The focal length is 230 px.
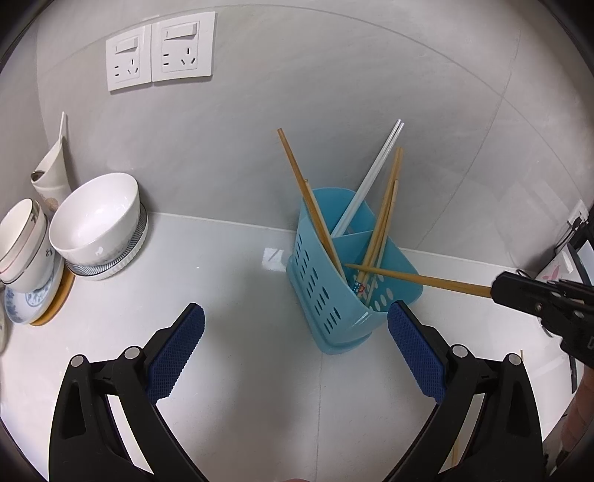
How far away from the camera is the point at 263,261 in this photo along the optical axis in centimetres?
33.9

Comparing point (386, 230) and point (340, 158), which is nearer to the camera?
point (386, 230)

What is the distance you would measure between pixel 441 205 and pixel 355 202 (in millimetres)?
184

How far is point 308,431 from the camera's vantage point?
19.3 cm

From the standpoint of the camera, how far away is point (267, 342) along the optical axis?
0.26 meters

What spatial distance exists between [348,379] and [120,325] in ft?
1.01

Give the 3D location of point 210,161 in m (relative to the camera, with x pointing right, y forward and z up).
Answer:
(-0.119, 0.292, 0.114)

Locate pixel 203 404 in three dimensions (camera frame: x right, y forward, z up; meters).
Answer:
(-0.104, 0.195, -0.183)

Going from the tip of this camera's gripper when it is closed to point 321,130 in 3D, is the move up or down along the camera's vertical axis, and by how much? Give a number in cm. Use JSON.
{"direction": "up", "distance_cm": 17.2}

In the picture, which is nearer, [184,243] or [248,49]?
[248,49]

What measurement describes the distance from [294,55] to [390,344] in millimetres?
382

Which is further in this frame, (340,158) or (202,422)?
(340,158)

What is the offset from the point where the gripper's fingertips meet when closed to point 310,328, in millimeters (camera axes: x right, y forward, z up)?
(21, 150, -77)

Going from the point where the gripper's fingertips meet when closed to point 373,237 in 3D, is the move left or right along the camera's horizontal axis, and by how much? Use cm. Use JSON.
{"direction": "right", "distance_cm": 8.3}

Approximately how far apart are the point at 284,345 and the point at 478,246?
0.45 metres

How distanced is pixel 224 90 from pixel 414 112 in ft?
0.76

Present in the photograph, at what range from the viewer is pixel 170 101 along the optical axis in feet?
0.72

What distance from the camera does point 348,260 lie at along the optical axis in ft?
0.81

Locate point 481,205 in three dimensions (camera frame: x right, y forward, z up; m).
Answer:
(0.337, 0.308, 0.068)

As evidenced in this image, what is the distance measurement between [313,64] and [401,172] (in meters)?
0.19

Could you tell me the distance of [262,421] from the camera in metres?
0.20

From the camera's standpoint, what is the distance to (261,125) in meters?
0.25

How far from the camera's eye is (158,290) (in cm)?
27.6

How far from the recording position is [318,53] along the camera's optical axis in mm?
182

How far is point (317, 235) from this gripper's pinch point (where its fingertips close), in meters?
0.09

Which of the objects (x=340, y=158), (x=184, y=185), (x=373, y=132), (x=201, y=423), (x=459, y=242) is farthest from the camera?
(x=459, y=242)

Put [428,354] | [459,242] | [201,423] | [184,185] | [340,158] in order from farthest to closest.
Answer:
1. [459,242]
2. [184,185]
3. [340,158]
4. [201,423]
5. [428,354]
